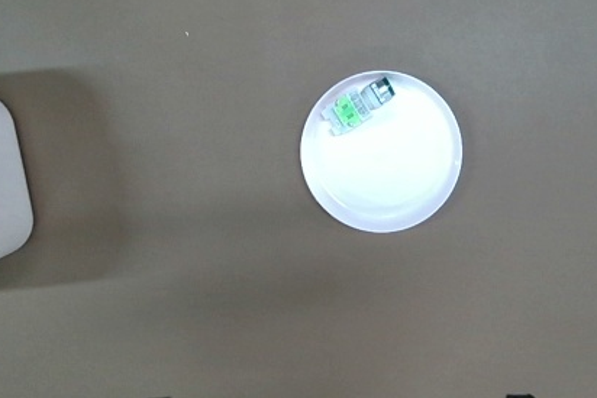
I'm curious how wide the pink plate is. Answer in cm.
18.5 centimeters
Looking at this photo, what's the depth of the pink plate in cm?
66.1 centimeters
